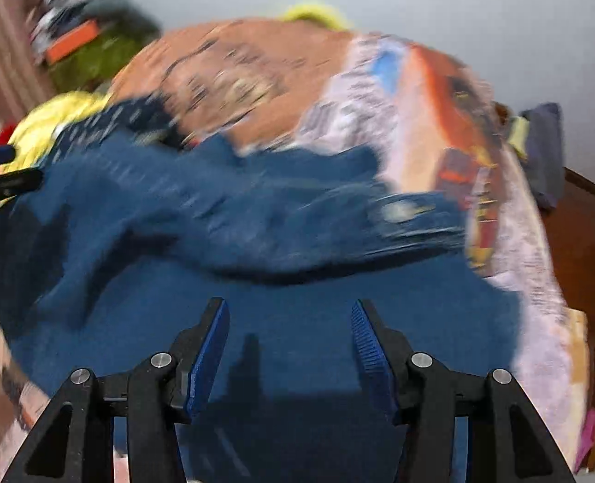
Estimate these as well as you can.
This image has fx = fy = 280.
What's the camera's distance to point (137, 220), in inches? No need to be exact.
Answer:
7 in.
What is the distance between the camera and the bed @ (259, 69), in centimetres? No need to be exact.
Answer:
Depth: 44 cm.
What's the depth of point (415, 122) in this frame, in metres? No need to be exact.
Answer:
Somewhere near 0.36 m.
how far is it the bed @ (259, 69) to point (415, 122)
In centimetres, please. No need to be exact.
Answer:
Straight line: 29 cm.
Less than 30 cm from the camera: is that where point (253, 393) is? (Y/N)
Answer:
Y.
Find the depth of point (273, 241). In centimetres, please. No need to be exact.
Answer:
About 17 cm from the camera.
